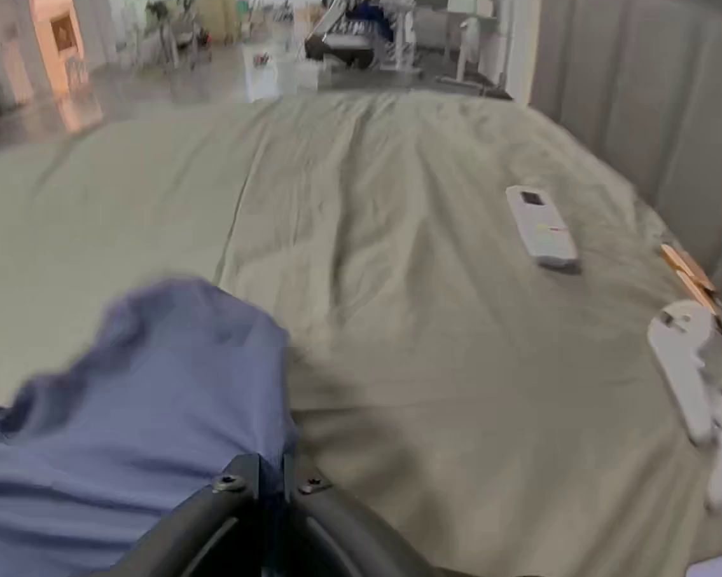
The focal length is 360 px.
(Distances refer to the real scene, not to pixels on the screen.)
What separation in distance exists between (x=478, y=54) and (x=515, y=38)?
1088mm

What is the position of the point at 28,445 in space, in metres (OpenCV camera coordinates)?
(-0.203, 0.100, 0.143)

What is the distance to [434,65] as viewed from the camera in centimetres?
372.4

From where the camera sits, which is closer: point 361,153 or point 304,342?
point 304,342

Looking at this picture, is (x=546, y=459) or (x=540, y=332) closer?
(x=546, y=459)

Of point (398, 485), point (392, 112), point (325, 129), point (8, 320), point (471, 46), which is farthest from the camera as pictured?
point (471, 46)

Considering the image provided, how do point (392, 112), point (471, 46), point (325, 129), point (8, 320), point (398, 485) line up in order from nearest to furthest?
point (398, 485)
point (8, 320)
point (325, 129)
point (392, 112)
point (471, 46)

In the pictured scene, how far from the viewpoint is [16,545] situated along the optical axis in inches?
3.86

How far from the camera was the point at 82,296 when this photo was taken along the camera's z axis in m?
0.263

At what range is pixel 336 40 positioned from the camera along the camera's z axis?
3076 millimetres

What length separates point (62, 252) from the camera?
30.6cm

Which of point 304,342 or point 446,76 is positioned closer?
point 304,342

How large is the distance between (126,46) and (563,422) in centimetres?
723.1

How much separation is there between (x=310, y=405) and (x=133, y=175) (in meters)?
0.441

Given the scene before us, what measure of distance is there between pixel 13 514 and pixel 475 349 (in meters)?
0.322

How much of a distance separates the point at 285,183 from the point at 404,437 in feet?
1.046

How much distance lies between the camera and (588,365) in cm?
25.0

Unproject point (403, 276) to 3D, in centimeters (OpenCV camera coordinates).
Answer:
(3.6, -1.0, 30.4)

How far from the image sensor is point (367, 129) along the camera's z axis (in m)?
0.553

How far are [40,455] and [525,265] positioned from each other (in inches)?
16.17

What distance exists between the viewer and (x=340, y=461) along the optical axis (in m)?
0.191

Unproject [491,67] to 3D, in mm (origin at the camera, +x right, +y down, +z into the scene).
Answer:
(1381, -2117, 3024)

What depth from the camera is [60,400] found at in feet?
0.557
